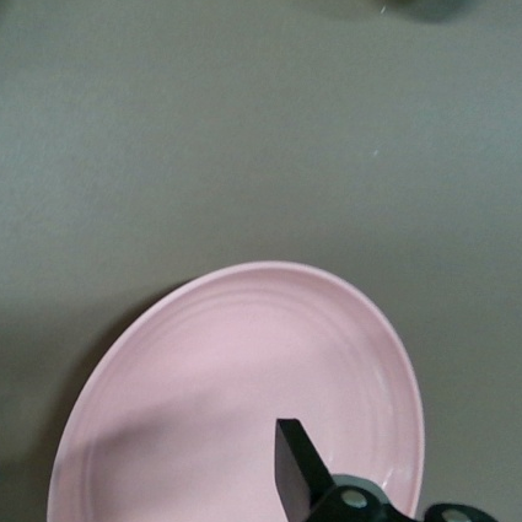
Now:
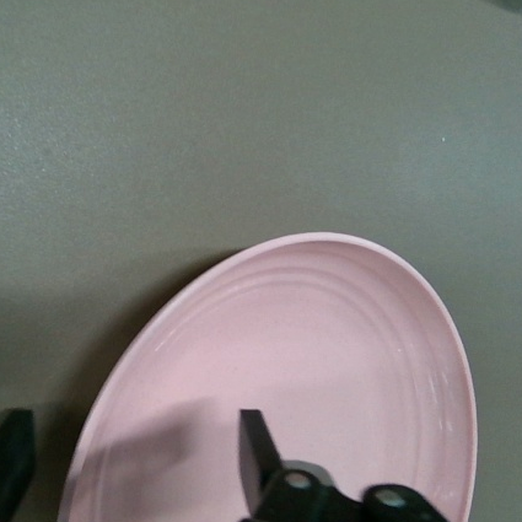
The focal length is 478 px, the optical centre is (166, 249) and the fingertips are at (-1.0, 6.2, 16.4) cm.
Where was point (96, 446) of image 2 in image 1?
[80, 445]
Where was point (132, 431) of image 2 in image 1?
[113, 429]
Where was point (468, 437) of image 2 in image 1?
[414, 418]
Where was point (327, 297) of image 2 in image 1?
[272, 310]
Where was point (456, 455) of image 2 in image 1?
[406, 434]
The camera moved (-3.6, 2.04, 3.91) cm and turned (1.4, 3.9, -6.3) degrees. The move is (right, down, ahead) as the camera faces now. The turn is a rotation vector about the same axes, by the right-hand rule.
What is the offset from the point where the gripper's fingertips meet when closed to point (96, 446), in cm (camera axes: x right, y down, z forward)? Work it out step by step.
Same point in image 1: (80, 445)
Lens distortion: small
Without the rotation = (80, 445) rotated by (-1.4, -3.9, 6.3) degrees = (23, 449)
Shift in x = 23 − 96 = -73 px
Pixels from centre = 23 − 166 = -143 px
Depth = (focal length × move right − pixels from centre × move ahead) ÷ shift = (478 × (-3.6) − (-143) × 3.91) ÷ (-73) = (-1720.8 − (-559.13)) ÷ (-73) = -1161.67 ÷ (-73) = 15.9 cm
Right of the camera = (x − centre x) × depth ÷ focal length = (96 − 166) × 15.9 ÷ 478 = -2.3 cm
Down from the camera = (y − centre y) × depth ÷ focal length = (446 − 249) × 15.9 ÷ 478 = 6.6 cm
From the fingertips = (right, down, depth) − fingertips = (-2.3, 6.6, 15.9) − (-1.0, 6.2, 16.4) = (-1.3, 0.4, -0.5) cm
Between the fingers? yes
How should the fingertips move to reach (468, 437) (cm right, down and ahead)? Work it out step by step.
Same point in image 1: (414, 418)
Lens distortion: small
Without the rotation = (414, 418) rotated by (-1.4, -3.9, 6.3) degrees = (356, 450)
Shift in x = 356 − 468 = -112 px
Pixels from centre = 356 − 166 = 190 px
Depth = (focal length × move right − pixels from centre × move ahead) ÷ shift = (478 × (-3.6) − 190 × 3.91) ÷ (-112) = (-1720.8 − 742.9) ÷ (-112) = -2463.7 ÷ (-112) = 22.0 cm
Right of the camera ≈ 14.1 cm
Down from the camera ≈ 8.8 cm
From the fingertips = (right, down, depth) − fingertips = (14.1, 8.8, 22.0) − (-1.0, 6.2, 16.4) = (15.1, 2.6, 5.6) cm
Between the fingers? no
